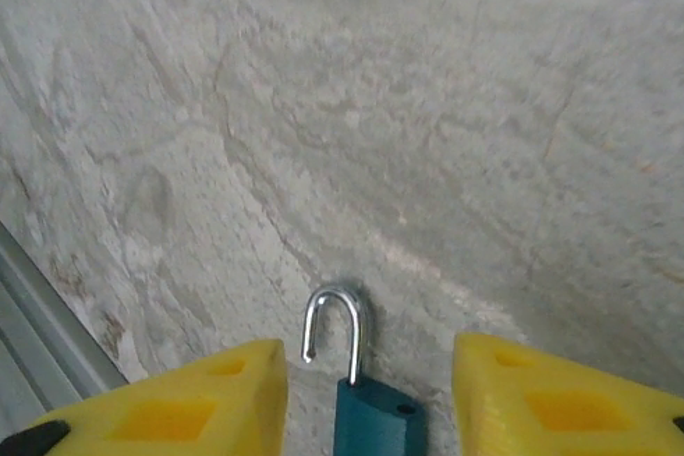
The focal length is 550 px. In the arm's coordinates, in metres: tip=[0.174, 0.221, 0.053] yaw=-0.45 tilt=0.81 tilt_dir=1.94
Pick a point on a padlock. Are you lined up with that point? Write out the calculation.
Padlock: at (379, 449)
Going straight down, the gripper lands at: (474, 318)
Gap right in the image: about -0.021 m
Gap up in the image: about -0.031 m
Image right, in the arm's axes = (cos(yaw), sin(yaw)) = (cos(-0.45), sin(-0.45)) = (0.900, -0.435)
Image up, in the arm's axes = (-sin(yaw), cos(yaw)) = (0.435, 0.900)
Move = gap right * image right + gap up * image up = -0.021 * (0.900, -0.435) + (-0.031) * (0.435, 0.900) = (-0.032, -0.019) m
Target = tip + move = (0.174, 0.221) + (-0.032, -0.019) = (0.142, 0.202) m
Distance to move = sqrt((-0.032)^2 + (-0.019)^2) = 0.037 m
Lined up (within 0.02 m)? 0.037 >= 0.02, so no
